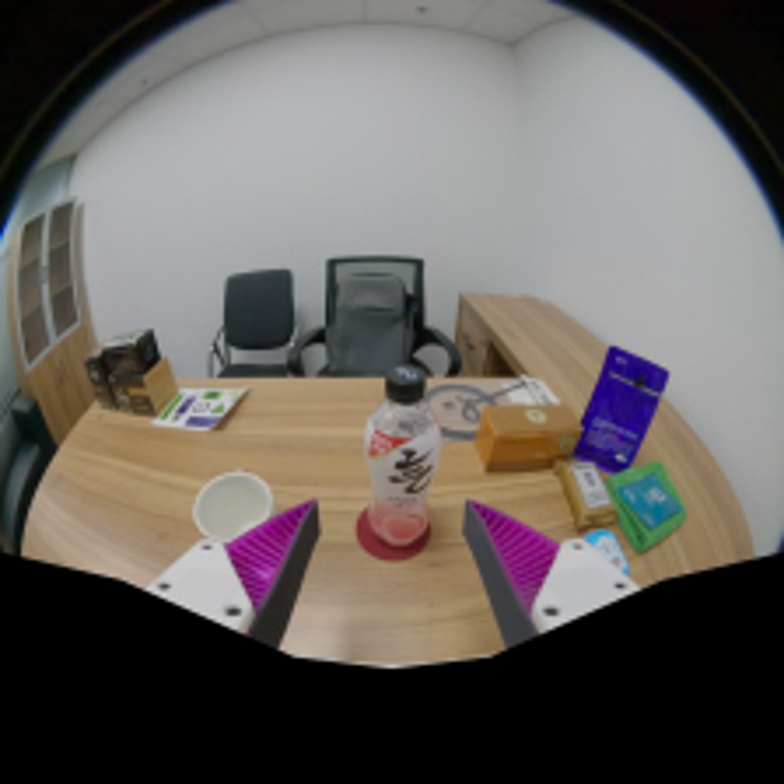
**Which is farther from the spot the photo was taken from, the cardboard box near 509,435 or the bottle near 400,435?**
the cardboard box

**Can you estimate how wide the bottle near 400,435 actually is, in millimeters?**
about 60 millimeters

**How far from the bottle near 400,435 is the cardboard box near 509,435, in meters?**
about 0.22 meters

